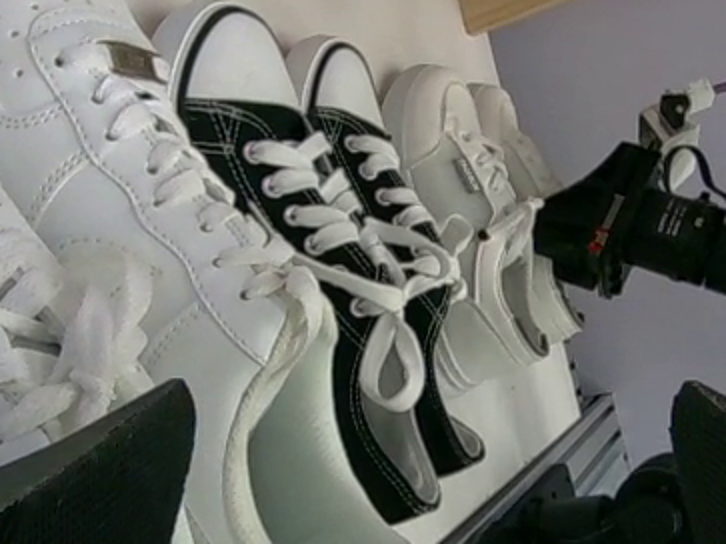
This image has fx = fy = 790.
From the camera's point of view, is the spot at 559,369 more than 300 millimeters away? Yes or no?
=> Yes
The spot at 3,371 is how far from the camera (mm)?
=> 167
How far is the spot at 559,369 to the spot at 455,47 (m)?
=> 0.314
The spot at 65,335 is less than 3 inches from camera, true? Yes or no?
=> No
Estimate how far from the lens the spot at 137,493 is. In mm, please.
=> 124
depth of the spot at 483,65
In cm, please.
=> 75.1
